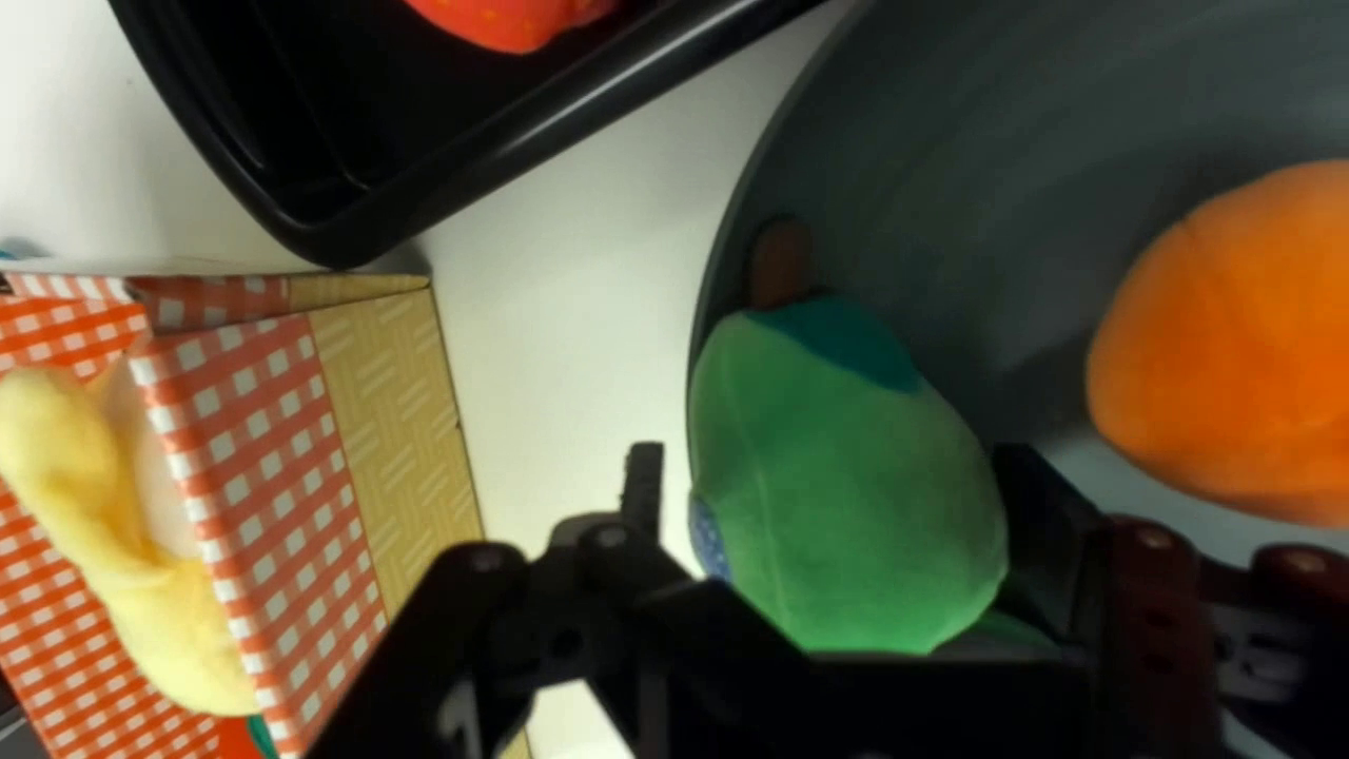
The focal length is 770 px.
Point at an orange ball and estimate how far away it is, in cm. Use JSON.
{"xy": [1244, 347], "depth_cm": 10.7}
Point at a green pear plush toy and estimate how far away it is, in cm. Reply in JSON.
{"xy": [844, 475], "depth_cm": 13.6}
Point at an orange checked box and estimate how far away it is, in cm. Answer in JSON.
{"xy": [264, 505], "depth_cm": 17.9}
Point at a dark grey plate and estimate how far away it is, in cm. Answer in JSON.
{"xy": [947, 137], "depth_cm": 13.8}
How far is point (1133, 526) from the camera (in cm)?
12.3
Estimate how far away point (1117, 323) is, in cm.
12.3
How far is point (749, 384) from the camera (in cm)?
14.4
